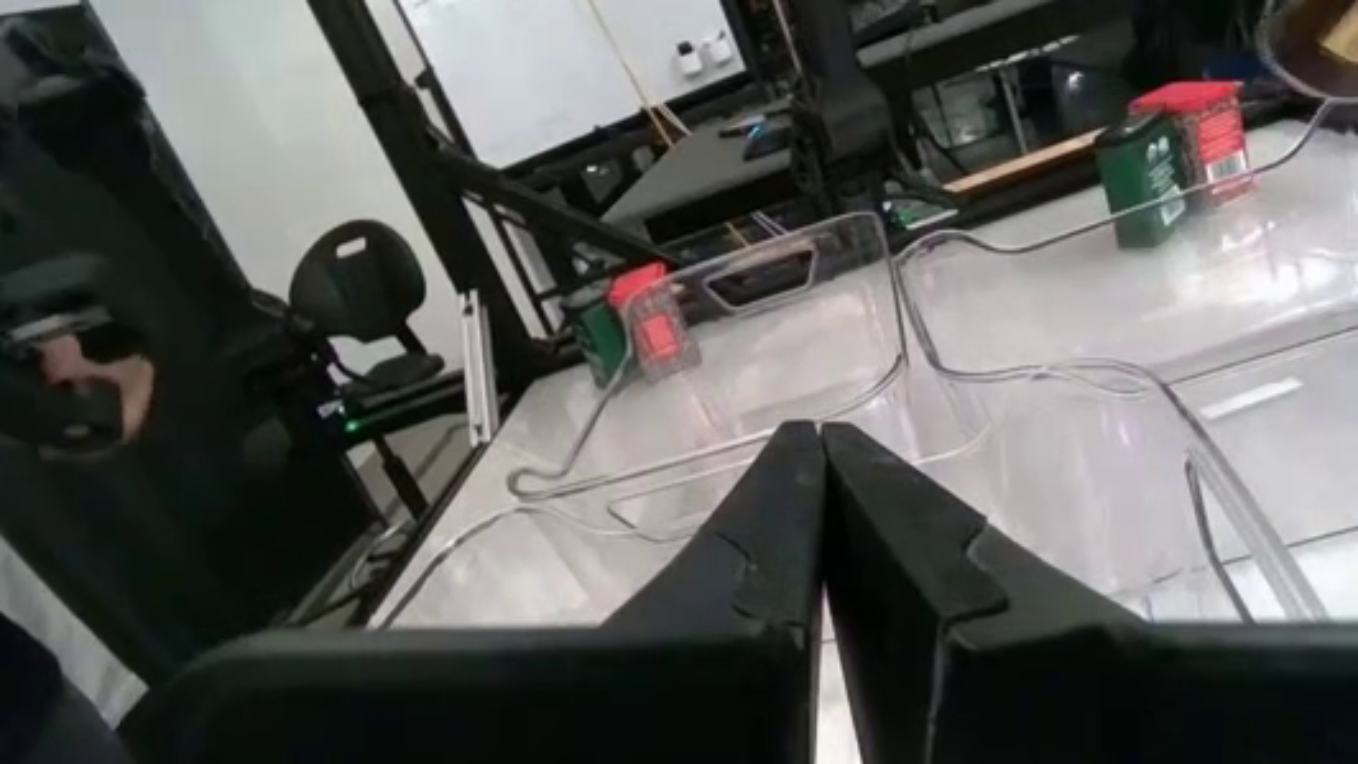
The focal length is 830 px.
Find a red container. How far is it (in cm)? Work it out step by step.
Position in the image: (1201, 103)
Edges: (1182, 82), (1197, 182)
Span in pixels = √((1197 − 1182)² + (182 − 82)²) = 101 px
Physical span ≈ 7.2 cm
Distance = focal length × physical span ÷ span in pixels = 830 × 7.2 ÷ 101 = 59.2 cm
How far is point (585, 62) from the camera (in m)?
1.577
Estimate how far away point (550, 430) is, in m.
0.652
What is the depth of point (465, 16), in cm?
156.8
